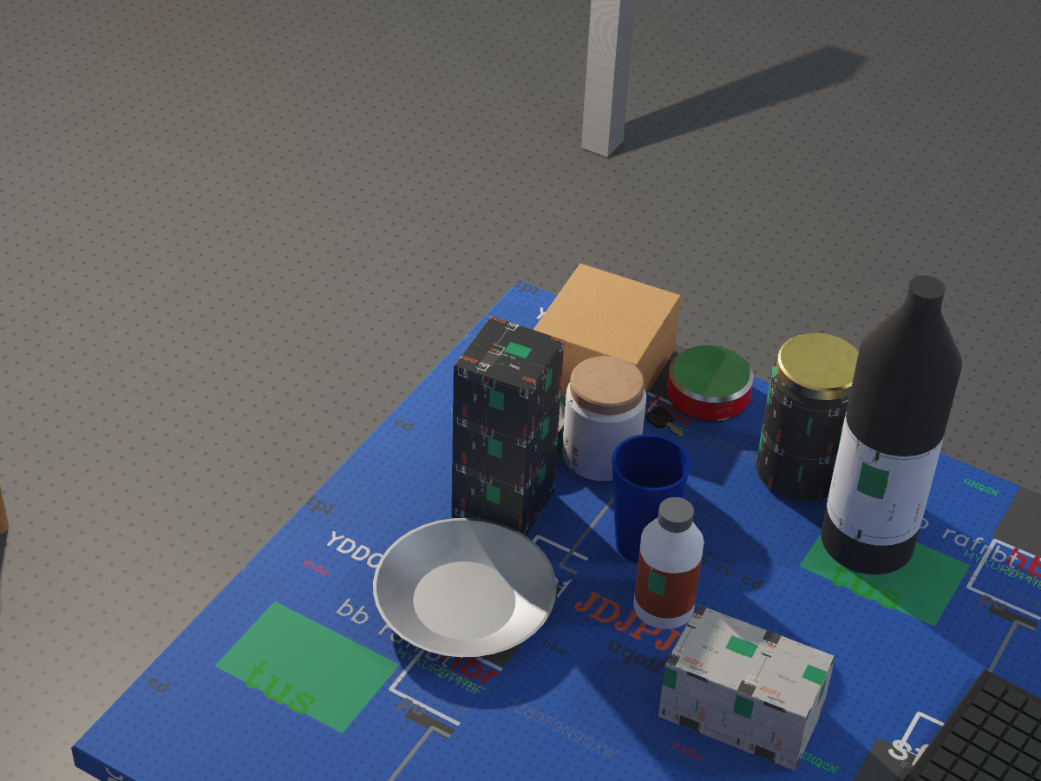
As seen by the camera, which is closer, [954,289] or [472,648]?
[472,648]

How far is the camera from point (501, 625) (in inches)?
67.02

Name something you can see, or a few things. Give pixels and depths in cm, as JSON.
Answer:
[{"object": "bottle", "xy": [893, 434], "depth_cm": 164.5}, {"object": "can", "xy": [710, 383], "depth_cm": 189.8}]

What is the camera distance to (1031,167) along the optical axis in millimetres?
3478

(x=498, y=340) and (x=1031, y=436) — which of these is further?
(x=1031, y=436)

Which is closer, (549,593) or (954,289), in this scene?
(549,593)

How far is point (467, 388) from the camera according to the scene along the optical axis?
1.676 meters

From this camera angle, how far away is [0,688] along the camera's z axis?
2.537m

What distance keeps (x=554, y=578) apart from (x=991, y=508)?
1.448 ft

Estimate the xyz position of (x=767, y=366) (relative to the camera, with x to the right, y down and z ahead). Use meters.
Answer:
(0.396, -0.038, 3.056)

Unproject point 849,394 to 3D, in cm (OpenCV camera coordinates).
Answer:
(30.1, 0.4, 174.5)

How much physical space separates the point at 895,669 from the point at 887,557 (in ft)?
0.376

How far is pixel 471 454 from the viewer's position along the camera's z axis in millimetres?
1729

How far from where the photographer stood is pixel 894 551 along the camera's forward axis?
1749 mm

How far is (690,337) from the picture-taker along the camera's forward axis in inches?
122.07

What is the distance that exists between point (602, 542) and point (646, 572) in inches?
4.61

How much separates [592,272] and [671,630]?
16.59 inches

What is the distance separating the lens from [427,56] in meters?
3.673
